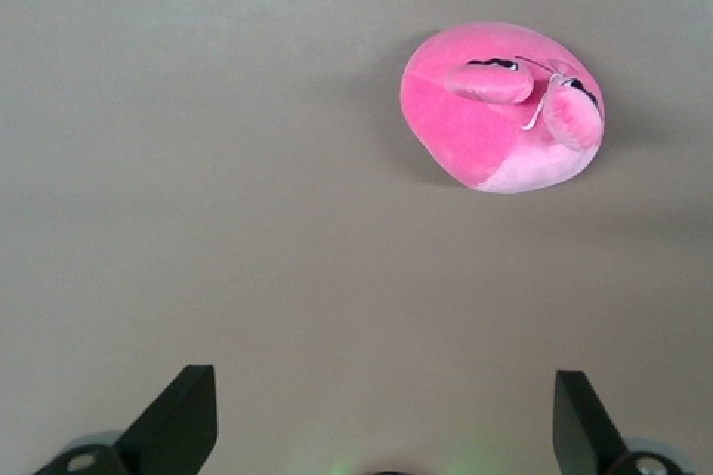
the toy seen at (503, 107) forward separation from the fingertips along the tool axis	0.273 m
the toy seen at (503, 107) up/down offset (gripper frame)	0.100 m up
sideways alignment to the toy seen at (503, 107)	0.071 m to the right
